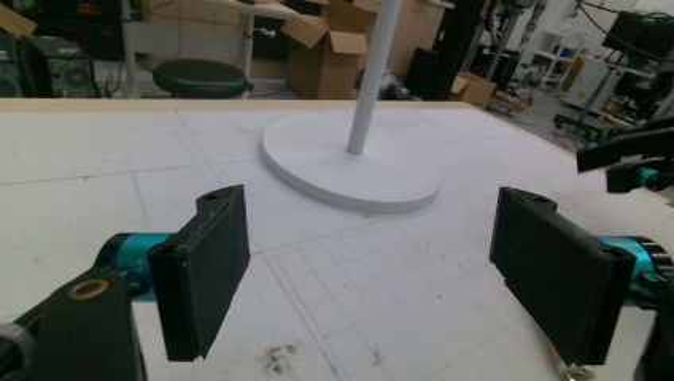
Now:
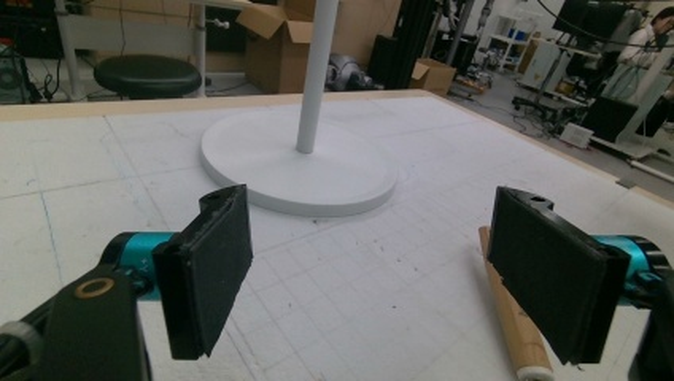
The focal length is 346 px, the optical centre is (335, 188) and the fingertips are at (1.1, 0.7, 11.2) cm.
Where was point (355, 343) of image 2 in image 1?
[404, 324]
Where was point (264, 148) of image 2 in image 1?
[318, 147]
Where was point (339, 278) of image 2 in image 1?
[388, 267]
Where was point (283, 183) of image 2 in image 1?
[337, 179]
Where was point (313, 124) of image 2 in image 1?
[365, 128]
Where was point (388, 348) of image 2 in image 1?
[435, 331]
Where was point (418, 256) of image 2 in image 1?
[462, 255]
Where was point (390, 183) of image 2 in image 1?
[434, 187]
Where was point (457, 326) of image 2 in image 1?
[499, 319]
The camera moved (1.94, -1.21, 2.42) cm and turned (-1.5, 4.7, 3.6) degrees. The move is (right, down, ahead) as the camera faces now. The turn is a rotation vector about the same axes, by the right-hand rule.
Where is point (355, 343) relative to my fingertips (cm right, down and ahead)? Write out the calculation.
In image 1: (404, 324)
Lens distortion: small
With the camera's turn undone = (404, 324) rotated by (1.5, -4.7, -3.6) degrees = (382, 308)
Shift in y = 308 − 343 = -35 px
Pixels from centre = 308 − 188 = 120 px
Depth = (focal length × move down − pixels from centre × move ahead) / shift = (346 × (-1.21) − 120 × 2.42) / (-35) = (-418.66 − 290.4) / (-35) = -709.06 / (-35) = 20.3 cm
Right of the camera = (x − centre x) × depth / focal length = (355 − 335) × 20.3 / 346 = 1.2 cm
Down from the camera = (y − centre y) × depth / focal length = (343 − 188) × 20.3 / 346 = 9.1 cm
Offset = (right, down, depth) − fingertips = (1.2, 9.1, 20.3) − (1.1, 0.7, 11.2) = (0.1, 8.4, 9.1) cm
If I closed now, would that point be between the fingertips? no
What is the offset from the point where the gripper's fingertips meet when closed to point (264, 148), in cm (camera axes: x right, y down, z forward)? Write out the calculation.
In image 1: (318, 147)
Lens distortion: small
With the camera's turn undone = (318, 147) rotated by (1.5, -4.7, -3.6) degrees = (286, 139)
Shift in x = 286 − 264 = 22 px
Pixels from centre = 286 − 335 = -49 px
Depth = (focal length × move right − pixels from centre × move ahead) / shift = (346 × 1.94 − (-49) × 2.42) / 22 = (671.24 − (-118.58)) / 22 = 789.82 / 22 = 35.9 cm
Right of the camera = (x − centre x) × depth / focal length = (264 − 335) × 35.9 / 346 = -7.4 cm
Down from the camera = (y − centre y) × depth / focal length = (148 − 188) × 35.9 / 346 = -4.2 cm
Offset = (right, down, depth) − fingertips = (-7.4, -4.2, 35.9) − (1.1, 0.7, 11.2) = (-8.5, -4.9, 24.7) cm
If I closed now, would that point be between the fingertips? no
